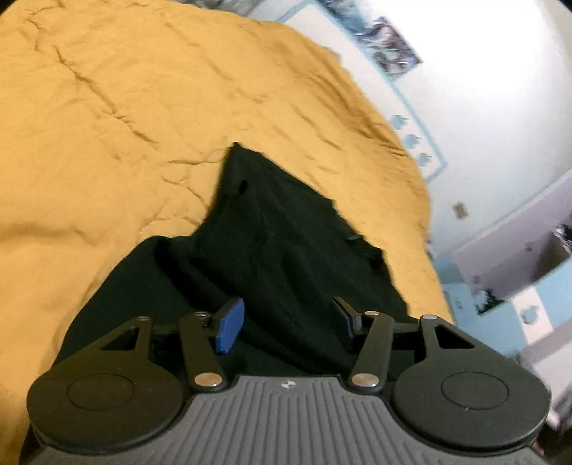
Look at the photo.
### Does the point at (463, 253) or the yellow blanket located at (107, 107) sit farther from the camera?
The point at (463, 253).

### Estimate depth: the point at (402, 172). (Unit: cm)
154.8cm.

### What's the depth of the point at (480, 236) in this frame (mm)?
1645mm.

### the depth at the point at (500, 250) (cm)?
163.5cm.

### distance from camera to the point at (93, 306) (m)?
0.126m.

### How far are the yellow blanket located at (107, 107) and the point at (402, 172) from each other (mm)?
1646mm.

